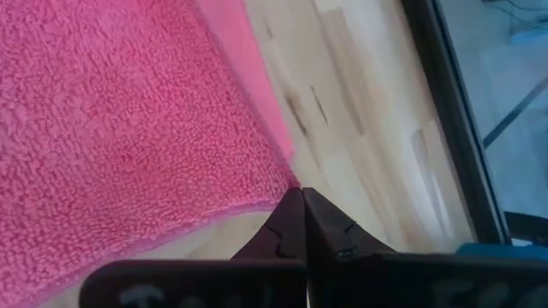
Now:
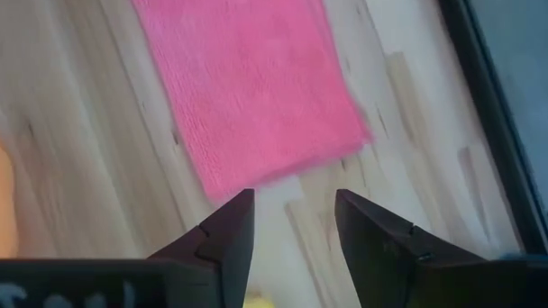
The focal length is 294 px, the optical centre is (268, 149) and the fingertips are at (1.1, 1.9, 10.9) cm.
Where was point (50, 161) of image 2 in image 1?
out of view
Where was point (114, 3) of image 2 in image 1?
out of view
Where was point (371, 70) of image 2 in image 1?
[302, 36]
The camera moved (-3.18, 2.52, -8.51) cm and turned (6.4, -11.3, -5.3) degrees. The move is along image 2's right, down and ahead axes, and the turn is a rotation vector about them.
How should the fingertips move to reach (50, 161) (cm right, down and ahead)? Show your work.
In image 1: out of view, so can't triangulate
Depth by eye ≈ 19.0 cm
Right of the camera = (x - centre x) · depth / focal length = (50 - 268) · 19.0 / 294 = -14.1 cm
Down from the camera = (y - centre y) · depth / focal length = (161 - 149) · 19.0 / 294 = 0.8 cm
From the fingertips = (right, down, depth) - fingertips = (-14.1, 0.8, 19.0) - (1.1, 1.9, 10.9) = (-15.2, -1.1, 8.1) cm
Would the fingertips close on that exact spot? no
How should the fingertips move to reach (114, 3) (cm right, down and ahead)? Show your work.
In image 1: out of view, so can't triangulate
Depth by eye ≈ 21.2 cm
Right of the camera ≈ -11.2 cm
Down from the camera ≈ -10.7 cm
From the fingertips = (right, down, depth) - fingertips = (-11.2, -10.7, 21.2) - (1.1, 1.9, 10.9) = (-12.3, -12.6, 10.3) cm
Would the fingertips close on that exact spot? no
